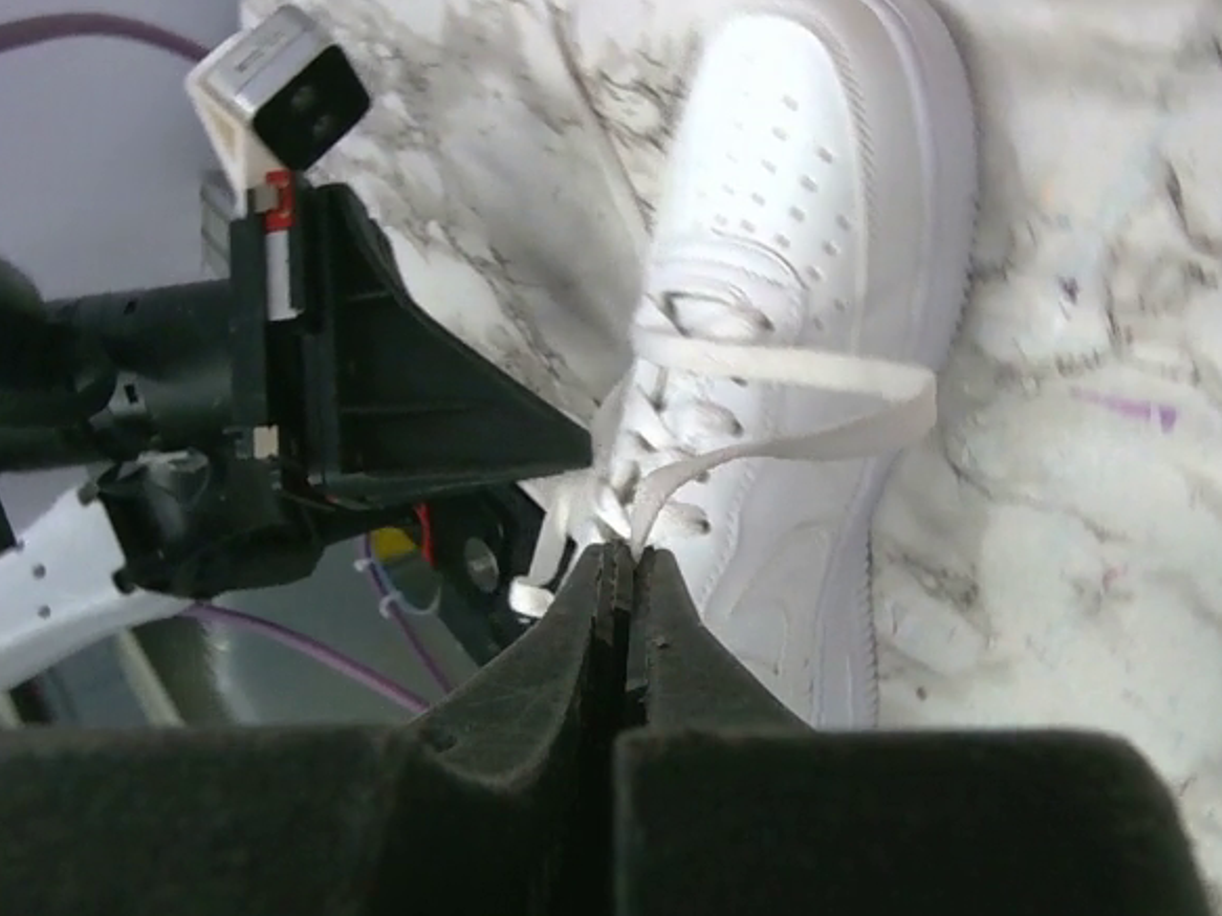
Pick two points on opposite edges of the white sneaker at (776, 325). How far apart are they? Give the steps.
Real size ≈ 8.1 cm
Edges: (646, 280), (933, 380)
Size in the image = √((933 − 646)² + (380 − 280)²) = 304 px
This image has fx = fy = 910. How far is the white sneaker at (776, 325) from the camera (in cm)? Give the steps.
Distance from the camera = focal length × real size / size in the image = 910 × 8.1 / 304 = 24.2 cm
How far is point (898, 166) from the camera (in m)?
0.223
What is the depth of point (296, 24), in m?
0.300
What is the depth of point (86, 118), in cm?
57.1
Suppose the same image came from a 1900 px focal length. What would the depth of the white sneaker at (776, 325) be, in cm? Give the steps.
Distance from the camera = focal length × real size / size in the image = 1900 × 8.1 / 304 = 50.6 cm
